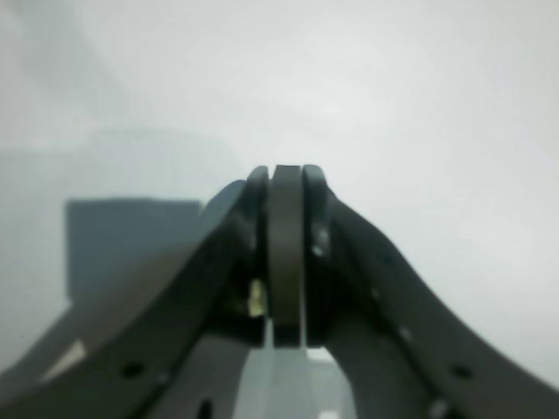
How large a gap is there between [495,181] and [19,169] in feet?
0.518

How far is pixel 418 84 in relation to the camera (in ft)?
0.461

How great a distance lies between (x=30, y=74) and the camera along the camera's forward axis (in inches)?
5.29

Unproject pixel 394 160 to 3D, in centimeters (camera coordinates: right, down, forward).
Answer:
(4.0, -1.7, 14.4)

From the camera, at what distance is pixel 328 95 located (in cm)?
14.0

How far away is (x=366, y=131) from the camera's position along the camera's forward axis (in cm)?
14.2

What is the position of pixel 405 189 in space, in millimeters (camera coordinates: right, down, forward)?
(45, -7, 146)

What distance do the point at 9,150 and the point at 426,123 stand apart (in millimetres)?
132

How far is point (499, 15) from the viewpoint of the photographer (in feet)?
0.455

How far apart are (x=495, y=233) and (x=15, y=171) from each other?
0.533 feet

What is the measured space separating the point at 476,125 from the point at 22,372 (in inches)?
6.85

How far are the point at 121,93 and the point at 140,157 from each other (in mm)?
20

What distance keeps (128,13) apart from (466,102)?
0.366ft

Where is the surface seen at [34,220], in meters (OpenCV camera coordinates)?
(-0.075, 0.004, 0.140)

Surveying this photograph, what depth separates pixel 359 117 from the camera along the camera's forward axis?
14.1cm

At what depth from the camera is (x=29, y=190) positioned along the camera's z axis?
13.9 centimetres

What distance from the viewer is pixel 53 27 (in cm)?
13.3

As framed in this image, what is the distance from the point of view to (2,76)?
13.4cm
